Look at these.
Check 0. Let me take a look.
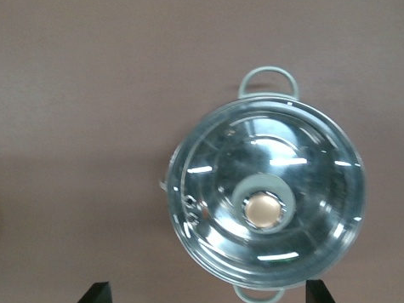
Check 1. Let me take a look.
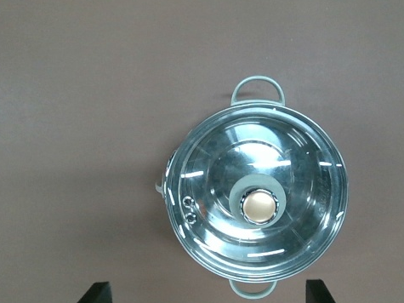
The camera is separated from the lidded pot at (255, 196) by 38 cm.
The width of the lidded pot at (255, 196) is 24 cm.
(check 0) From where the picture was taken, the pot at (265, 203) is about 35 cm away.
